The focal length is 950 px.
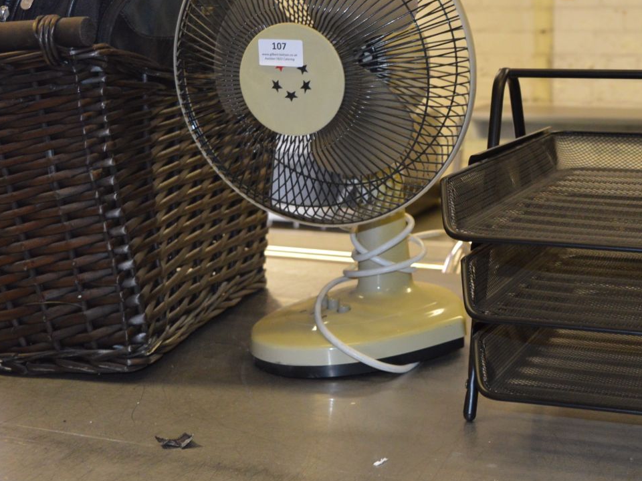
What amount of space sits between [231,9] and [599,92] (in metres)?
2.76

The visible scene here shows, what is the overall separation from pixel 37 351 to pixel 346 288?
0.98ft

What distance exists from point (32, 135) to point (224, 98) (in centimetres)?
16

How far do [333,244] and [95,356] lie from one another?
551 millimetres

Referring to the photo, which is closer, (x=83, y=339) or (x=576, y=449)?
(x=576, y=449)

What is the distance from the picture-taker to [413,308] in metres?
0.91

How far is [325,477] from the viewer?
27.1 inches

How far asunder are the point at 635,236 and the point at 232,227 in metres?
0.53

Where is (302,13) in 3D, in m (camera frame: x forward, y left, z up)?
(0.83, 0.02, 0.20)

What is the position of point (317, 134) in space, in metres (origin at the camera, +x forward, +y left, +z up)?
(0.85, 0.00, 0.09)

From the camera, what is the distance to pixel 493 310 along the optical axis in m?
0.69

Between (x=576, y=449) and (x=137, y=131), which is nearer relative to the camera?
(x=576, y=449)

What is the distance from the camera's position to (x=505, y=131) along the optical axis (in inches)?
90.4

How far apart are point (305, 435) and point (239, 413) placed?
3.1 inches

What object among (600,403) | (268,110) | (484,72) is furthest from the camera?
(484,72)

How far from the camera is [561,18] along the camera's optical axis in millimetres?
3330

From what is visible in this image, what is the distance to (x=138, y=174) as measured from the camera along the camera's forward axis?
869 mm

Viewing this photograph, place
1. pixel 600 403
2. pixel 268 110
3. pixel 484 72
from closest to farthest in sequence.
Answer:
1. pixel 600 403
2. pixel 268 110
3. pixel 484 72

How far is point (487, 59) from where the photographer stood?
3.58 m

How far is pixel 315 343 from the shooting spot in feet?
2.87

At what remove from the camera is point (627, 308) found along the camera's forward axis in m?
0.69

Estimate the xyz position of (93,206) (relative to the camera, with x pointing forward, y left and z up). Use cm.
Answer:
(85, 19, 3)

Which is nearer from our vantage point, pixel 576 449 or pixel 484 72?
pixel 576 449
